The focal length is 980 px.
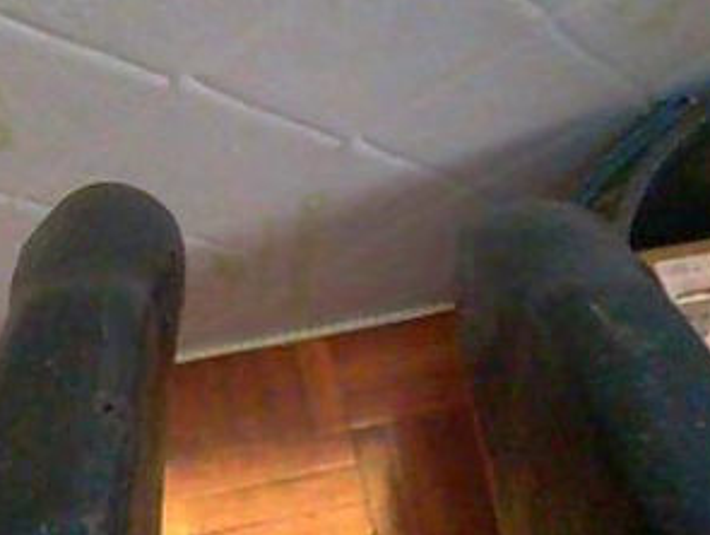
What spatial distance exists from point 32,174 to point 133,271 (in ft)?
1.172

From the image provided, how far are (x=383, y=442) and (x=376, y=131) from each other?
1.058ft

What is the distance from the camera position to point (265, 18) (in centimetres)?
35.7

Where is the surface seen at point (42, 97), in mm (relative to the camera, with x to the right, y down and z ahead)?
(-122, -66, 366)

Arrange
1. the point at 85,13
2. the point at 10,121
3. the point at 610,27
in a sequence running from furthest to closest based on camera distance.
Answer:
1. the point at 610,27
2. the point at 10,121
3. the point at 85,13

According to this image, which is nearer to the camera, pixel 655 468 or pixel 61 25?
pixel 655 468

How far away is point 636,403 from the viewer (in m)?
0.069

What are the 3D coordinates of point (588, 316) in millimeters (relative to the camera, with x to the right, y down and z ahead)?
(18, 4, 77)

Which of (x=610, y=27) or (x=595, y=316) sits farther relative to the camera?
(x=610, y=27)

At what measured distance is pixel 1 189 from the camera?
42.0 cm

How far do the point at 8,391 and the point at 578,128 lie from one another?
1.558ft

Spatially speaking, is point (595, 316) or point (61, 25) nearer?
point (595, 316)

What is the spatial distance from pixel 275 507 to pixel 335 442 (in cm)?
6.3

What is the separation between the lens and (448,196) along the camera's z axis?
546mm

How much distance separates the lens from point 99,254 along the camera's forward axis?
84mm

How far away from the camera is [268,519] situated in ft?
2.258

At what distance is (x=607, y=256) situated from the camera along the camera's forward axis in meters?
0.086

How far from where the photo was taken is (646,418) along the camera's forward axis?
0.068 meters

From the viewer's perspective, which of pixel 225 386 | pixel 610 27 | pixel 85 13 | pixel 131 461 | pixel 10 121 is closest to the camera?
pixel 131 461

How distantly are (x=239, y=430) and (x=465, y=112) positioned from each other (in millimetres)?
335

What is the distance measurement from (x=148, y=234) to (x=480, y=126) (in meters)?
0.401

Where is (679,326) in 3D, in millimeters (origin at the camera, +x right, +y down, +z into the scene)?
(24, 4, 77)

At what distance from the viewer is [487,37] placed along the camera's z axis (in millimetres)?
410
